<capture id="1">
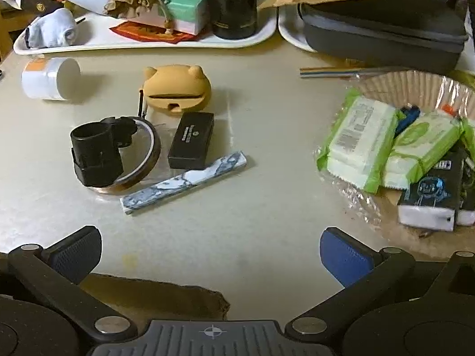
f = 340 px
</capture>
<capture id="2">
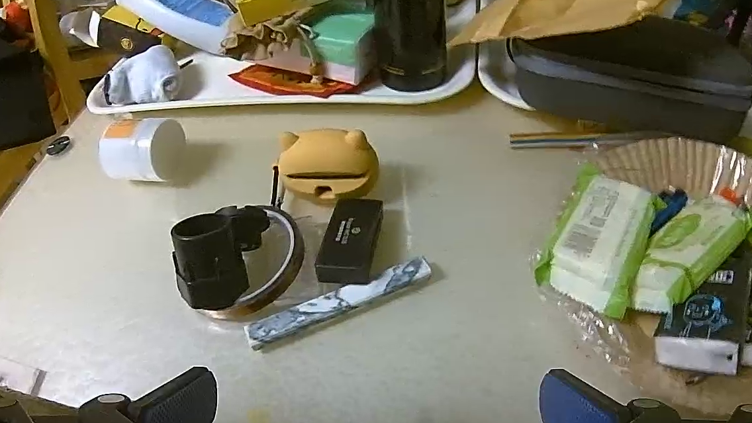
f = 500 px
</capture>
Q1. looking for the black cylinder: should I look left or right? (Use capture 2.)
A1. left

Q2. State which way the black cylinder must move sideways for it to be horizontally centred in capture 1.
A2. right

